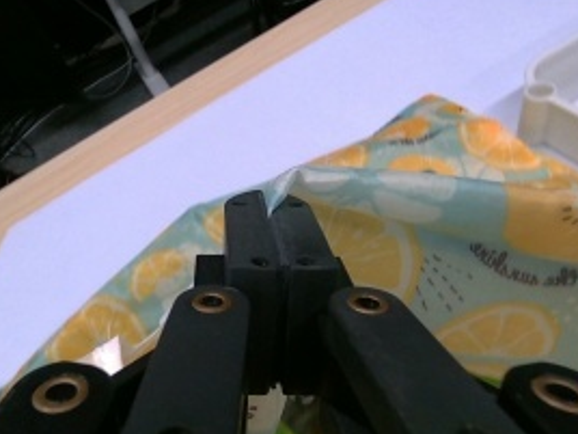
So how far is the surface at column 445, row 59 from the surface at column 180, row 169? Approximately 0.224 m.
Order the surface at column 195, row 305 and the surface at column 29, row 268 by distance to the camera: which is closest? The surface at column 195, row 305.
Estimate the camera's range to the surface at column 218, row 186. Approximately 0.351 m.
From this vantage point, how far off is the surface at column 445, row 59? Approximately 0.382 m.
